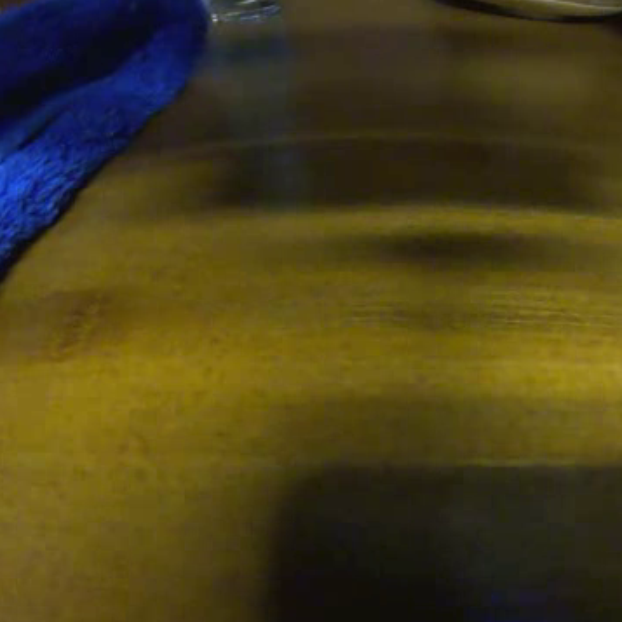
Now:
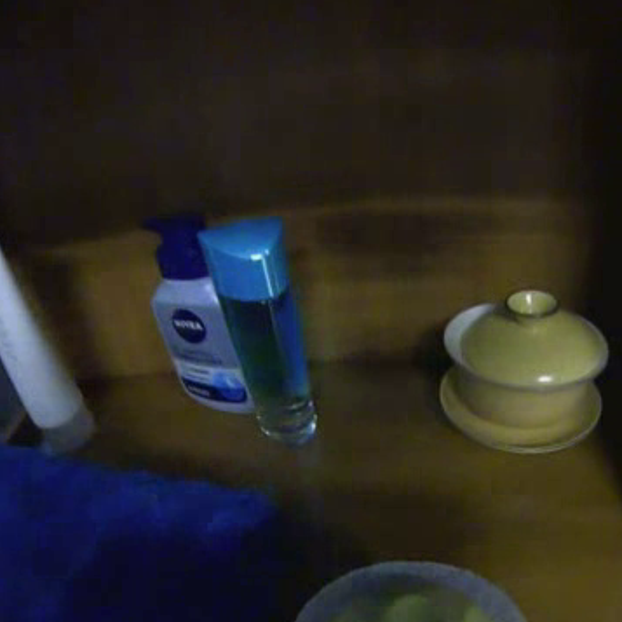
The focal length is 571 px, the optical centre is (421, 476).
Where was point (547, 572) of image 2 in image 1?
[583, 87]
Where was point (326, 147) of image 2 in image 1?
out of view
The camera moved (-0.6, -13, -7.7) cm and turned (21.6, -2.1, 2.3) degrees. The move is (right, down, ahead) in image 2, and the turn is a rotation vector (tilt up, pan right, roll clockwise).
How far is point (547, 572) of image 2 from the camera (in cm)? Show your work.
Same point in image 1: (583, 87)
Lens distortion: too large to triangulate
Depth ≈ 24.5 cm
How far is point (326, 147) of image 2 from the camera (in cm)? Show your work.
Same point in image 1: out of view, so can't triangulate
Depth ≈ 24.9 cm
